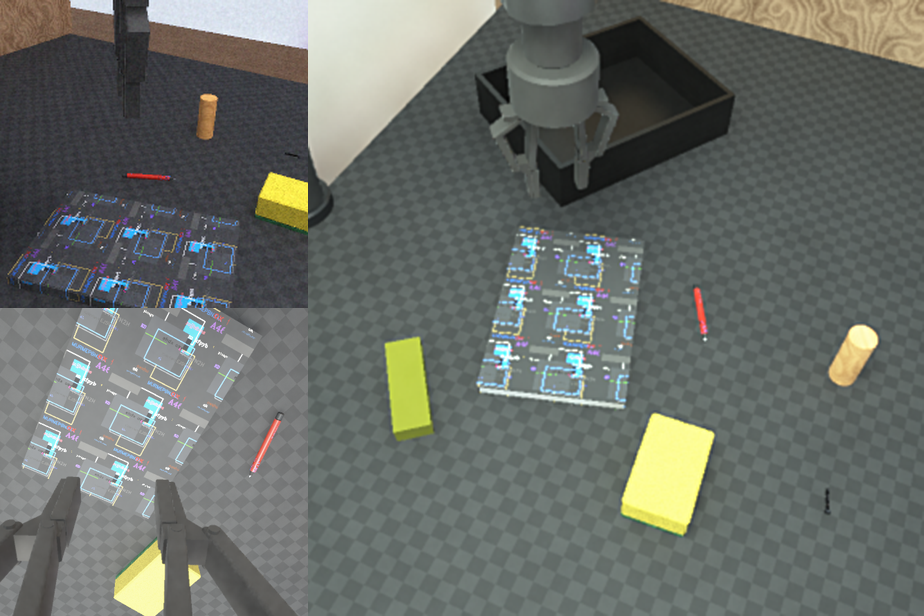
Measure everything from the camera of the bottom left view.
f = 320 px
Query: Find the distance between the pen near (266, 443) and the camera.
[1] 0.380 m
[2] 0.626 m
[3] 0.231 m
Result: 1
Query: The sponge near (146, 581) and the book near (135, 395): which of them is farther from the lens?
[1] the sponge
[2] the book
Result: 1
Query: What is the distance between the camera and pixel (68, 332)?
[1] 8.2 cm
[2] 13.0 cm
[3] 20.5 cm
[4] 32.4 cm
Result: 4
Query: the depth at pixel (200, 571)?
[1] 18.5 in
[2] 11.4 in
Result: 1
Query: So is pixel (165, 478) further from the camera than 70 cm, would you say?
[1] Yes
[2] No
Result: 2
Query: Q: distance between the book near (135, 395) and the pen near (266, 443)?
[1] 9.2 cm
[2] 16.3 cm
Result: 2
